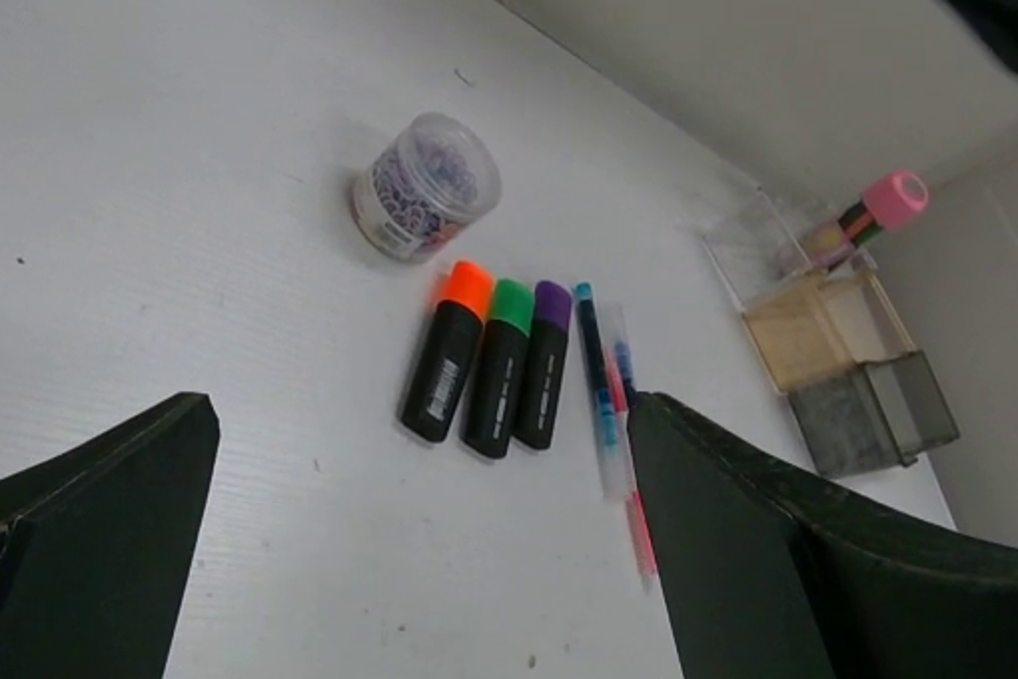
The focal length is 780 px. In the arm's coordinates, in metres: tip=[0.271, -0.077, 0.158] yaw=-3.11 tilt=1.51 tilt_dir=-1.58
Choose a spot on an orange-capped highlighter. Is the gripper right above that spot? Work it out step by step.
Orange-capped highlighter: pixel (442, 366)
Going straight down, the gripper lands at: (142, 593)
Gap right in the picture ≈ 0.112 m
Gap up in the picture ≈ 0.121 m
Picture right, in the arm's axes = (cos(yaw), sin(yaw)) = (cos(-3.11), sin(-3.11)) = (-1.000, -0.032)
Picture up, in the arm's axes = (-sin(yaw), cos(yaw)) = (0.032, -1.000)
Move = gap right · picture right + gap up · picture up = 0.112 · (-1.000, -0.032) + 0.121 · (0.032, -1.000) = (-0.108, -0.125) m
Target = tip + move = (0.271, -0.077) + (-0.108, -0.125) = (0.163, -0.202) m
Length of the move = √((-0.108)² + (-0.125)²) = 0.165 m
Lined up (within 0.02 m)? 0.165 ≥ 0.02, so no
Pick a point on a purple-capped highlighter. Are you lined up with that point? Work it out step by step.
Purple-capped highlighter: pixel (553, 302)
Going straight down, the gripper lands at: (142, 593)
Gap right in the picture ≈ 0.191 m
Gap up in the picture ≈ 0.192 m
Picture right, in the arm's axes = (cos(yaw), sin(yaw)) = (cos(-3.11), sin(-3.11)) = (-1.000, -0.032)
Picture up, in the arm's axes = (-sin(yaw), cos(yaw)) = (0.032, -1.000)
Move = gap right · picture right + gap up · picture up = 0.191 · (-1.000, -0.032) + 0.192 · (0.032, -1.000) = (-0.185, -0.198) m
Target = tip + move = (0.271, -0.077) + (-0.185, -0.198) = (0.086, -0.275) m
Length of the move = √((-0.185)² + (-0.198)²) = 0.271 m
Lined up (within 0.02 m)? 0.271 ≥ 0.02, so no
